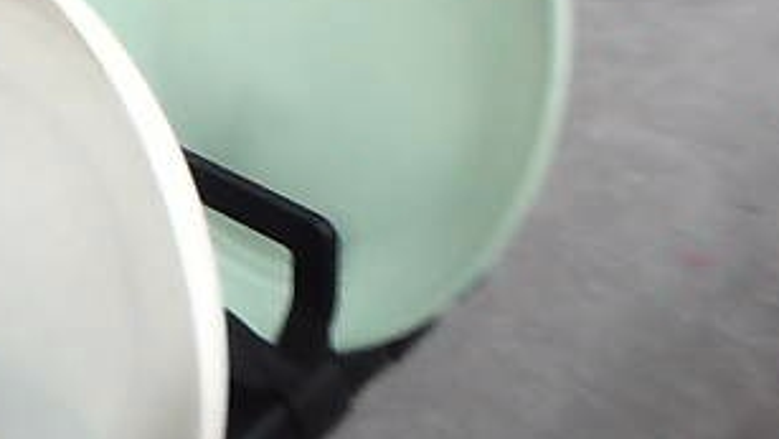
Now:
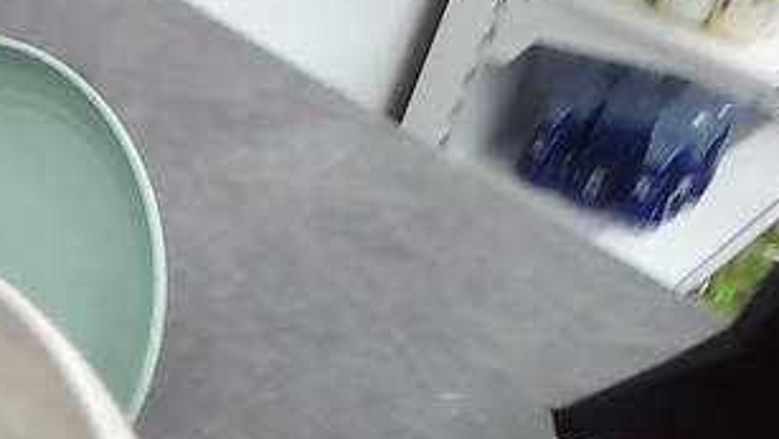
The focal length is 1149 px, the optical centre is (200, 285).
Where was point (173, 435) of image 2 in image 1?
[557, 150]
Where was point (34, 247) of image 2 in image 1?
out of view
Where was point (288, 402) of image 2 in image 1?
[680, 78]
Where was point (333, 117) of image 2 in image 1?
out of view
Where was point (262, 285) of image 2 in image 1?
out of view
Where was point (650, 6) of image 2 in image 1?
out of view
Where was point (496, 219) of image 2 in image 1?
out of view
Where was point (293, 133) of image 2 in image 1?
out of view
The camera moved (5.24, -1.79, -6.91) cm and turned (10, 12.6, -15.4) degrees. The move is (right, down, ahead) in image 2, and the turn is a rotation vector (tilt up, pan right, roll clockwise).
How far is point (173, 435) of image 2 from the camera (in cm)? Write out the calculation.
Match in image 1: (557, 150)
Lens distortion: small
With the camera's turn undone = (557, 150) rotated by (-10, -12.6, 15.4) degrees = (292, 414)
Disparity in x = 292 - 173 = 119 px
Pixels from centre = 292 - 200 = 92 px
Depth = (focal length * move right - pixels from centre * move ahead) / disparity = (1149 * 5.24 - 92 * (-6.91)) / 119 = (6020.76 - (-635.72)) / 119 = 6656.48 / 119 = 55.9 cm
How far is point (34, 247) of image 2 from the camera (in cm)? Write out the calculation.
Match in image 1: out of view, so can't triangulate
Depth: about 45.6 cm
